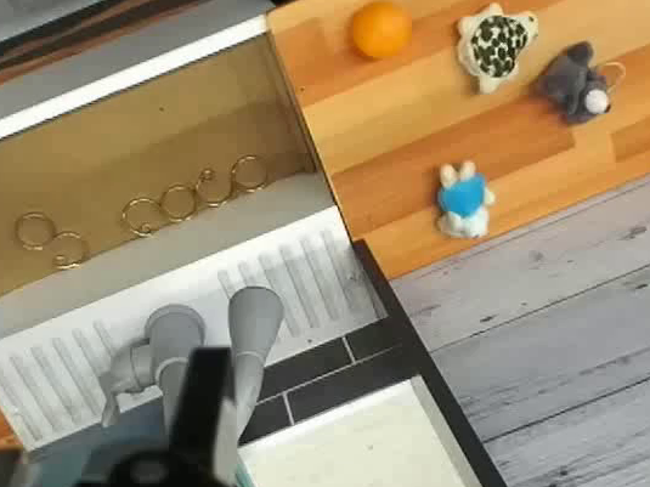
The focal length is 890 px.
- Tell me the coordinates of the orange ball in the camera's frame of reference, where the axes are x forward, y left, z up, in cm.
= (67.9, -3.4, 19.8)
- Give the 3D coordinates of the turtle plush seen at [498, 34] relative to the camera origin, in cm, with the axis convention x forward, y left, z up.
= (71.9, -13.2, 20.0)
